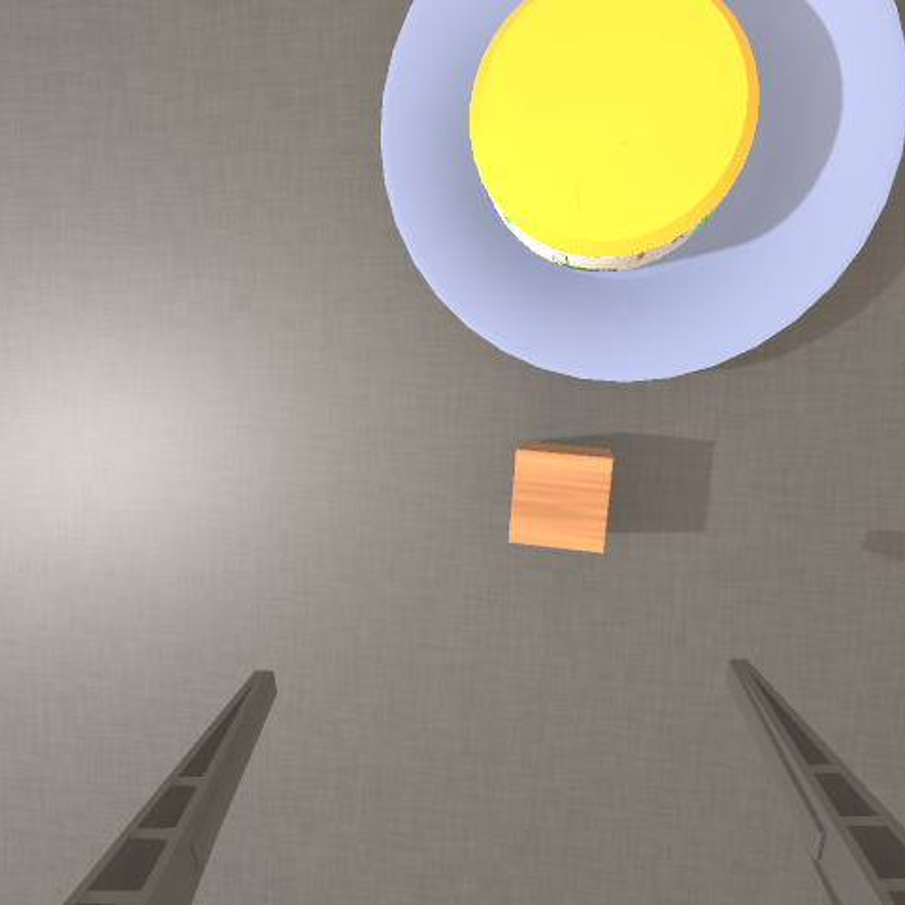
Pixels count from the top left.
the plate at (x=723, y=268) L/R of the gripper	Right
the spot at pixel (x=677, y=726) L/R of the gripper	Right
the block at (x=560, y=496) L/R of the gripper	Right
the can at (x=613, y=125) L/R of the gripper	Right
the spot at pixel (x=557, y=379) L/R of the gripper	Right
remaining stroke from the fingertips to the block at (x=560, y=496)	0.089 meters
